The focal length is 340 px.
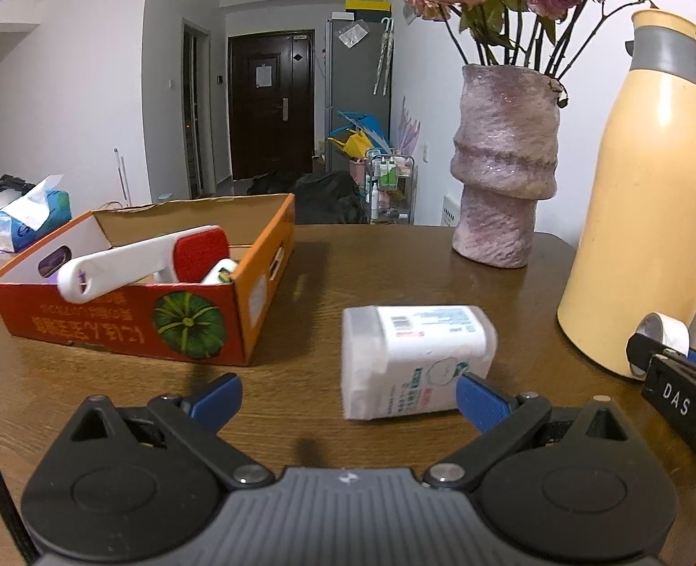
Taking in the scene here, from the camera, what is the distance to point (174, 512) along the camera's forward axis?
0.138 feet

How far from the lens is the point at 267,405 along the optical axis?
20.5 cm

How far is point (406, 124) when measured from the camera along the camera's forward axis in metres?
2.030

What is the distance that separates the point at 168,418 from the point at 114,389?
18.5cm

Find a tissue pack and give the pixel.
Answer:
(28, 218)

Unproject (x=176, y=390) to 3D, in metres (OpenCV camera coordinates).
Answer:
(-0.123, 0.075, 0.209)

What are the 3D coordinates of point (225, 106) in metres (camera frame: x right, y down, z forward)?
(-1.685, -2.426, 3.961)

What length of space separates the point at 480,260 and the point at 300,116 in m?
4.447

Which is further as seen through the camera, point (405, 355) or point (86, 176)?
point (86, 176)

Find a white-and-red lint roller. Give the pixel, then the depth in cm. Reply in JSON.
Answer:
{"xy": [145, 260], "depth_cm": 21.5}

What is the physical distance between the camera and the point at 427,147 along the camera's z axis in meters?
1.610

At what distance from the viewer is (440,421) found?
0.636ft

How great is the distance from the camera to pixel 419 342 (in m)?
0.167

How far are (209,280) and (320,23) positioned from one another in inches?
185.61

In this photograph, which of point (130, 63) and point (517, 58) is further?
point (130, 63)

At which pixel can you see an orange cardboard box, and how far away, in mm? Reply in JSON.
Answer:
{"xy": [195, 328], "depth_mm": 215}

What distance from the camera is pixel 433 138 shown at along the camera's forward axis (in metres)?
1.509

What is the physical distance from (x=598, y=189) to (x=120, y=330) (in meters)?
0.406

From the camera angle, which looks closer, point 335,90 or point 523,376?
point 523,376

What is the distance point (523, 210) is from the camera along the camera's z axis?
356 millimetres
